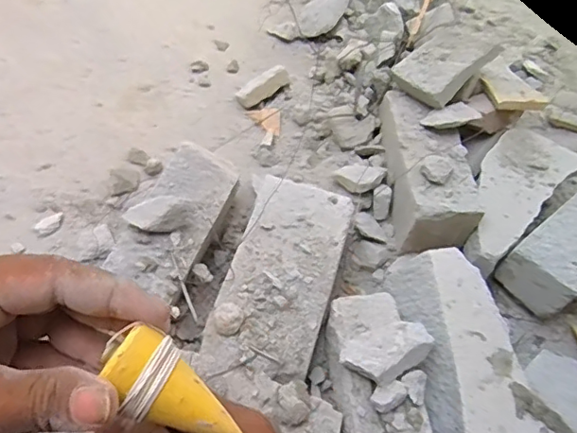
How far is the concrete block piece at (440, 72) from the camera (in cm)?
65.5
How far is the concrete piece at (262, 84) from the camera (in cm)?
74.9
